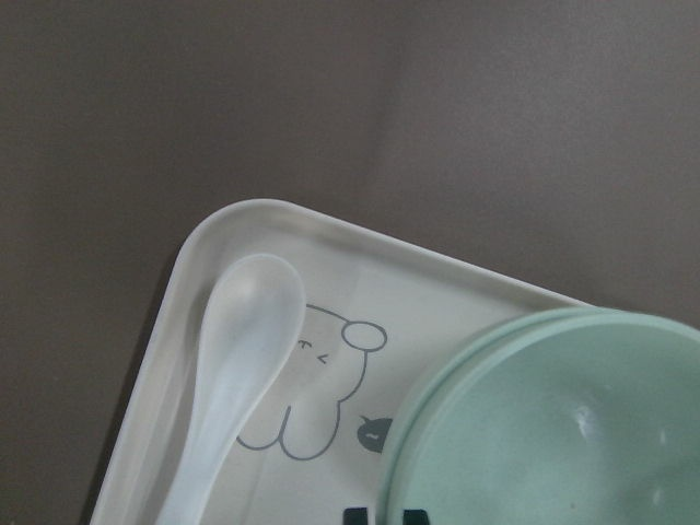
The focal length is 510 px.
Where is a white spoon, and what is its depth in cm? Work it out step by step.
Position in the image: (254, 314)
Edges: (206, 504), (268, 255)
Apparent size = √((268 - 206)² + (504 - 255)²) = 257 px
Real size ≈ 9.5 cm
Distance = focal length · real size / apparent size = 510 · 9.5 / 257 = 18.9 cm
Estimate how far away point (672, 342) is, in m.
0.185
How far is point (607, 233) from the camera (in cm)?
22.9
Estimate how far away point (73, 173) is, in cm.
19.9
